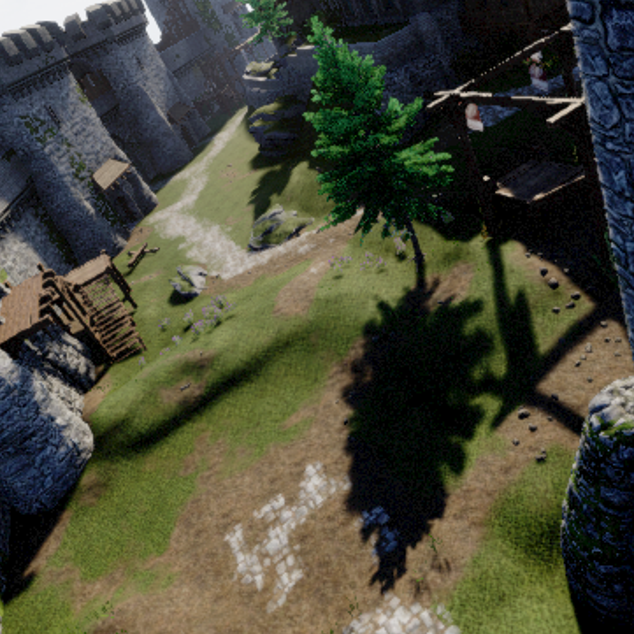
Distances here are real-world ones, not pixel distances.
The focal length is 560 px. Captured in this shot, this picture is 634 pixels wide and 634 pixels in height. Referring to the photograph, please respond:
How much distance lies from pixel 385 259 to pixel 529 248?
7116 millimetres

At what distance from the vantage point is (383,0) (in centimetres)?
3706

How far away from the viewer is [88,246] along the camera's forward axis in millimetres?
44220

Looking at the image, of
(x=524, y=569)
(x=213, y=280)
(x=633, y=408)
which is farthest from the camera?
(x=213, y=280)

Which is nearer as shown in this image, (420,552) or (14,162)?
(420,552)

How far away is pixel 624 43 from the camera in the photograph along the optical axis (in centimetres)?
527

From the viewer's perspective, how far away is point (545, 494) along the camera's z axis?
1466cm

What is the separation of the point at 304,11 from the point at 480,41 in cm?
2671

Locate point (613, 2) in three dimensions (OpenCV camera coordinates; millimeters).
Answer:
(2944, -3120, 5093)

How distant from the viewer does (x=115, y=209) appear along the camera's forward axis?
1861 inches

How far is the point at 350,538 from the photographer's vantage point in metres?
16.6

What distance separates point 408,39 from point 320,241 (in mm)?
14474

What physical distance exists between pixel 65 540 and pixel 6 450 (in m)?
3.94

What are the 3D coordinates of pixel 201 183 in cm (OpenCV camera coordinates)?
(-1092, -1287, 5263)

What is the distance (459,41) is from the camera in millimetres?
34987

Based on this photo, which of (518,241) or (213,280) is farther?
(213,280)

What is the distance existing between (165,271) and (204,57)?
51.1 meters

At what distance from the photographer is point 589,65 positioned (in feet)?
19.3

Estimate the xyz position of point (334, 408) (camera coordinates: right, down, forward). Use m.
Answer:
(0.69, 3.22, 21.26)

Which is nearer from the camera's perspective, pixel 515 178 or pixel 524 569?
pixel 524 569

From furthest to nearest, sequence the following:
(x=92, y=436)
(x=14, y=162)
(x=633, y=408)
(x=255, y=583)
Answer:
(x=14, y=162), (x=92, y=436), (x=255, y=583), (x=633, y=408)

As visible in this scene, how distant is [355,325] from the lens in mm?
23568

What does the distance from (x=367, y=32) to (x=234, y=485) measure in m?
31.9
